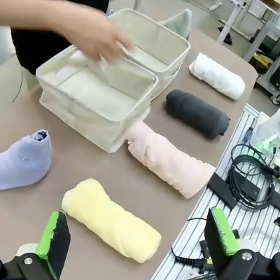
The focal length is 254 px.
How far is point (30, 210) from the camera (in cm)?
56.5
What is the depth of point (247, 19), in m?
3.28
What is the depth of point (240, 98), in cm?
91.1
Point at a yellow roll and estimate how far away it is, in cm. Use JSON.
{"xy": [110, 220], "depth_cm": 52.8}
